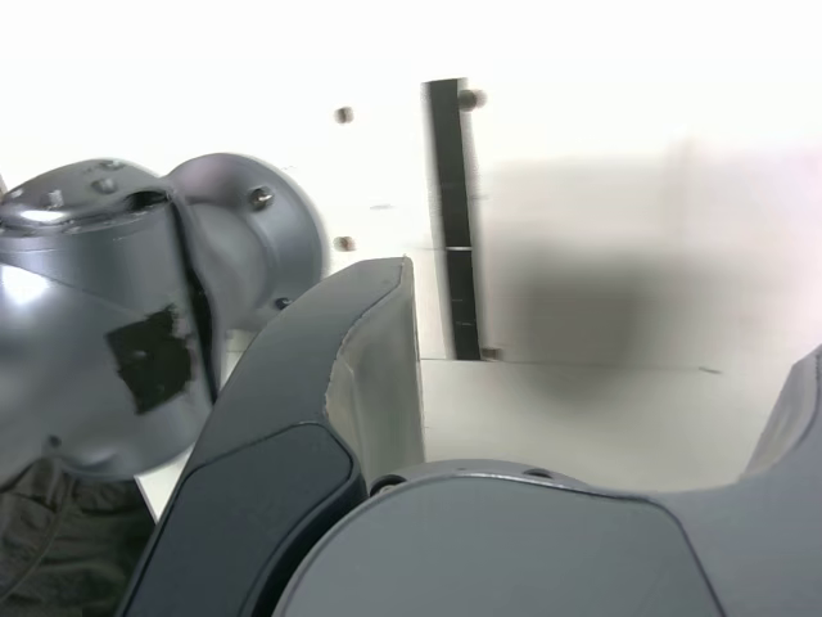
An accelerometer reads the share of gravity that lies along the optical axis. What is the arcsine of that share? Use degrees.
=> 60
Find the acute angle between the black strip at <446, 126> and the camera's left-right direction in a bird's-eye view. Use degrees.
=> 82
